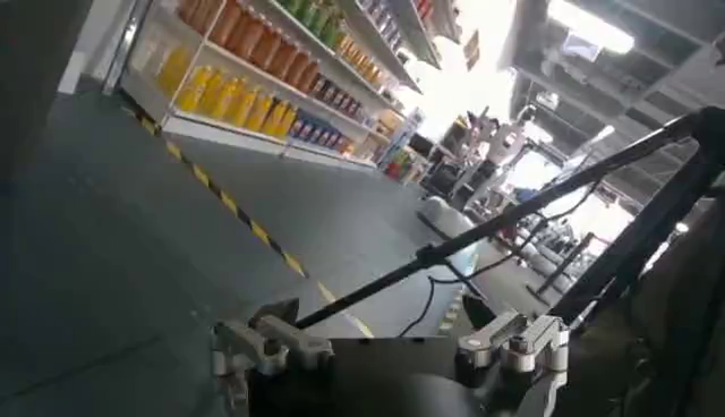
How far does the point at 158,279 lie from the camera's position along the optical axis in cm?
88.6

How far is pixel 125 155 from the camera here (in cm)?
130.7

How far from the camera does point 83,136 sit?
1.25 m

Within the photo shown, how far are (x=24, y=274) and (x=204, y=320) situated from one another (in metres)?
0.34

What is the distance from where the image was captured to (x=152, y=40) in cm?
158.5

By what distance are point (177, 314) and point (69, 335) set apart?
0.21m

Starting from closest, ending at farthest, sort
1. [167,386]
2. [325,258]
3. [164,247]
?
[167,386] < [164,247] < [325,258]

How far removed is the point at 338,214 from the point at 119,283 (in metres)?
1.53

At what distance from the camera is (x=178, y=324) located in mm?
810

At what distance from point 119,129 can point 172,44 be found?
0.42m

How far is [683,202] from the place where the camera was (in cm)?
47.8

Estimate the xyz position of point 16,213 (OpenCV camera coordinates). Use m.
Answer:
(-0.753, -0.004, 0.797)

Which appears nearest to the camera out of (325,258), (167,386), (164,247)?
(167,386)

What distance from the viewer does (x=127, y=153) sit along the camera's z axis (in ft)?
4.38

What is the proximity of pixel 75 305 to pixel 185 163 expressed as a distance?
3.152 feet

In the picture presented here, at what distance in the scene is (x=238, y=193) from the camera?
1.62 meters

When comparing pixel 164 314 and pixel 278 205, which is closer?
pixel 164 314

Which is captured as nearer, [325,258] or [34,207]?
[34,207]

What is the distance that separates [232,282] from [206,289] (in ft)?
0.33

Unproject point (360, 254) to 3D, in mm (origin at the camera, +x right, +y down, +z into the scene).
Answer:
(-31, 196, 1909)

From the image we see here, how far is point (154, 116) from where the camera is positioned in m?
1.63

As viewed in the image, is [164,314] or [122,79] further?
[122,79]

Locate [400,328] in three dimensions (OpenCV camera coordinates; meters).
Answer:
(0.129, 0.431, 1.439)
